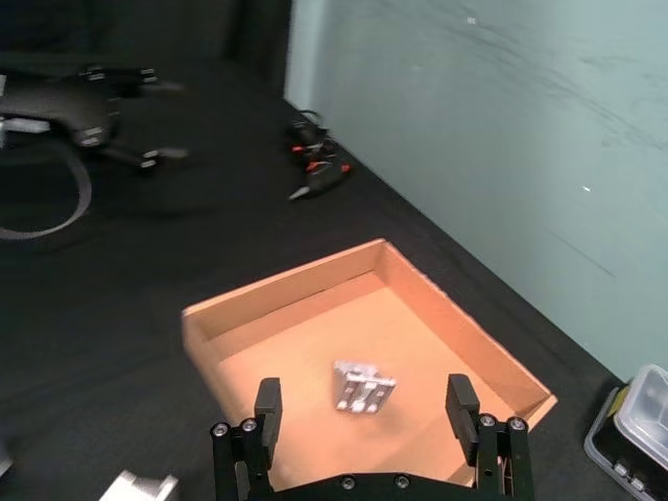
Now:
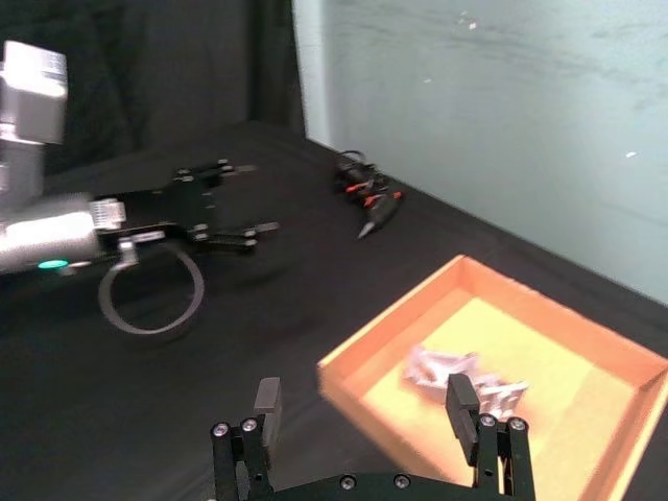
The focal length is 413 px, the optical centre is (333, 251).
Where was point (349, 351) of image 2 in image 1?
[224, 305]
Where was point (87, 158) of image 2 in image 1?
[30, 47]
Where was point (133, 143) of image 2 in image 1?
[88, 47]
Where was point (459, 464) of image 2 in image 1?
[303, 449]
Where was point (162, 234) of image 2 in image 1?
[46, 126]
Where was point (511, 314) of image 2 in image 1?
[416, 312]
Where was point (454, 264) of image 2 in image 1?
[372, 246]
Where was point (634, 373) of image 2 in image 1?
[515, 395]
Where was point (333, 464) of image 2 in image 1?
[167, 421]
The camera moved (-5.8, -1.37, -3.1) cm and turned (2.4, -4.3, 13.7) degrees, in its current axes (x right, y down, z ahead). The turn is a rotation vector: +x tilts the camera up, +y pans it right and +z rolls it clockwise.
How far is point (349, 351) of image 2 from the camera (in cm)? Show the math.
In image 1: (224, 305)
Lens distortion: small
Without the rotation = (224, 305) rotated by (-2.4, 4.3, -13.7) degrees = (273, 342)
Parallax in x = 273 − 349 = -76 px
Pixels from centre = 273 − 333 = -60 px
Depth = (focal length × move right − pixels from centre × move ahead) / parallax = (413 × (-5.8) − (-60) × (-3.1)) / (-76) = (-2395.4 − 186) / (-76) = -2581.4 / (-76) = 34.0 cm
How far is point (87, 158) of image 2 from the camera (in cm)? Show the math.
In image 1: (30, 47)
Lens distortion: small
Without the rotation = (30, 47) rotated by (-2.4, 4.3, -13.7) degrees = (45, 146)
Parallax in x = 45 − 87 = -42 px
Pixels from centre = 45 − 333 = -288 px
Depth = (focal length × move right − pixels from centre × move ahead) / parallax = (413 × (-5.8) − (-288) × (-3.1)) / (-42) = (-2395.4 − 892.8) / (-42) = -3288.2 / (-42) = 78.3 cm
